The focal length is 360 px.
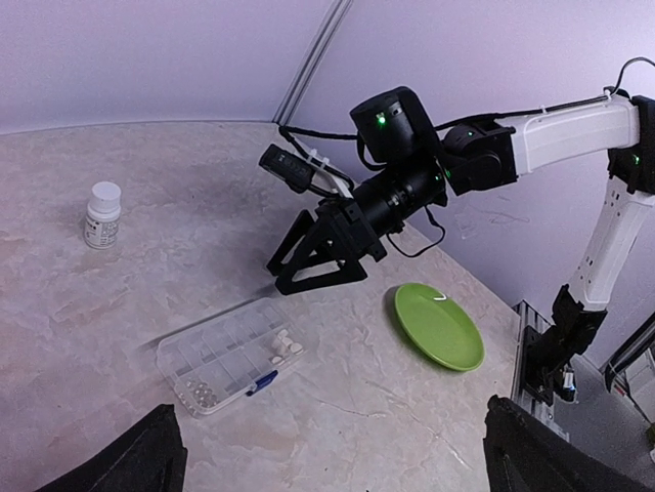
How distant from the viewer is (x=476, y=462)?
1.018 ft

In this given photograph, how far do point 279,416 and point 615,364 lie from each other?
78.8 centimetres

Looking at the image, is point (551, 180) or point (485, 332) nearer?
point (485, 332)

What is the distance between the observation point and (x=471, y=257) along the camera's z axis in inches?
30.08

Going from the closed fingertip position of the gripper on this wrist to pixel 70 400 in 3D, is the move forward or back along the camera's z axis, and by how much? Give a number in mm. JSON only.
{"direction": "forward", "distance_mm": 93}

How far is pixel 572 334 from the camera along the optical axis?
0.459m

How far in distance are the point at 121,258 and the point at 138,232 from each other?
0.152ft

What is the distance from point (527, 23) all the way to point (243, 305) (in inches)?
29.23

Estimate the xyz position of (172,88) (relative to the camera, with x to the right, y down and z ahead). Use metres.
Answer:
(-0.281, -0.284, 0.568)

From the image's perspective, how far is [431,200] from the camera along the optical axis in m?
0.373

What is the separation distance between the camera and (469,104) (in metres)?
0.677

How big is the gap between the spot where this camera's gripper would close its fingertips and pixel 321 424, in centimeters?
20.9

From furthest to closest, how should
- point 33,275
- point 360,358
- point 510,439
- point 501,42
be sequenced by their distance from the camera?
point 501,42 > point 360,358 > point 33,275 > point 510,439

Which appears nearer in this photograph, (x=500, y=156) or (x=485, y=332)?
(x=500, y=156)

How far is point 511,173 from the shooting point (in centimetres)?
32.5

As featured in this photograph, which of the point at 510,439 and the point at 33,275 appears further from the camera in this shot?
the point at 33,275

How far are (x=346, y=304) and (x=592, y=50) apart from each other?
0.687 m

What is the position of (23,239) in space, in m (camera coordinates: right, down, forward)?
(-0.287, -0.007, 0.254)

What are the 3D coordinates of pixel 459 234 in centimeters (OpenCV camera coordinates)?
(28.8, -2.8, 76.5)

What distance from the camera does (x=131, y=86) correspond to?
49.4cm

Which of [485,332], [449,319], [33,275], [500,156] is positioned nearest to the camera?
[33,275]

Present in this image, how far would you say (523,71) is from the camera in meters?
0.600

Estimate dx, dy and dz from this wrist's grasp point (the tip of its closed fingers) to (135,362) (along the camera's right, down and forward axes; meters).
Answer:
(-0.148, 0.037, 0.145)

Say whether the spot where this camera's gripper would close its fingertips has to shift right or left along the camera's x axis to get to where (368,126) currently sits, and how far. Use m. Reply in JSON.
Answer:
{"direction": "right", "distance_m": 0.037}

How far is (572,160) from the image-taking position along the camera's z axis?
0.599 meters

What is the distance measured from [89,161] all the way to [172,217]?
149 millimetres

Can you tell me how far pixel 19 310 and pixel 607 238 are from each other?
0.651m
